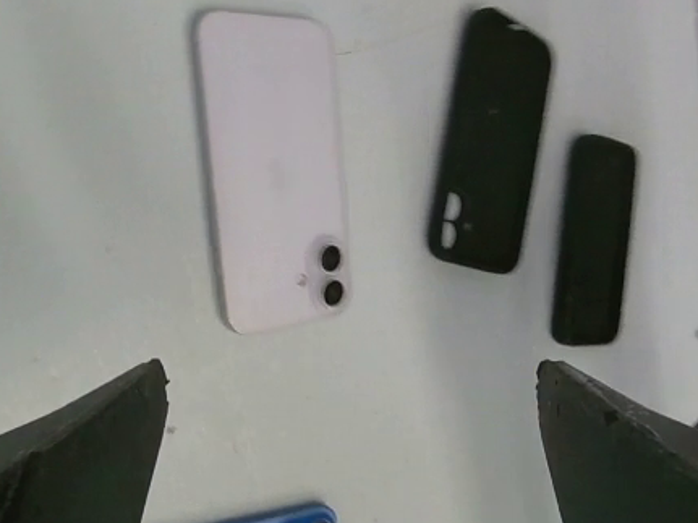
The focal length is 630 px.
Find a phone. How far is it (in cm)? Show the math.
Position in the image: (271, 169)
Edge pixels: (260, 13), (286, 326)
Size in pixels = √((286 − 260)² + (326 − 13)²) = 314 px
True size ≈ 14.8 cm
Distance from the camera = focal length × true size ÷ size in pixels = 630 × 14.8 ÷ 314 = 29.7 cm
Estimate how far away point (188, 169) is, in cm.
27.9
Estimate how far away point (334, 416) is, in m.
0.344
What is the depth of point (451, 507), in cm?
41.0
